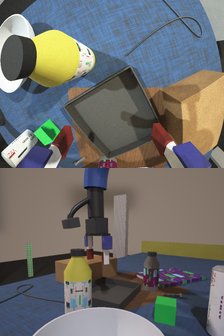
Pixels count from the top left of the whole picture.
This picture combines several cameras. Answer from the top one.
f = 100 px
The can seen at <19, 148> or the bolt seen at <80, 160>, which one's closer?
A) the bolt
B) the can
B

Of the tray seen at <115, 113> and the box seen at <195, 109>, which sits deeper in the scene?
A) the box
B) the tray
B

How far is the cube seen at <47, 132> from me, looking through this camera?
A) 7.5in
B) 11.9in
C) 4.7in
A

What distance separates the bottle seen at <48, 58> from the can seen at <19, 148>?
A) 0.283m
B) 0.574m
A

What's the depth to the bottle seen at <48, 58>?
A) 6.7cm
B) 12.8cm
A

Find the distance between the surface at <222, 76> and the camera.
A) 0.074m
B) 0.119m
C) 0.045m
B

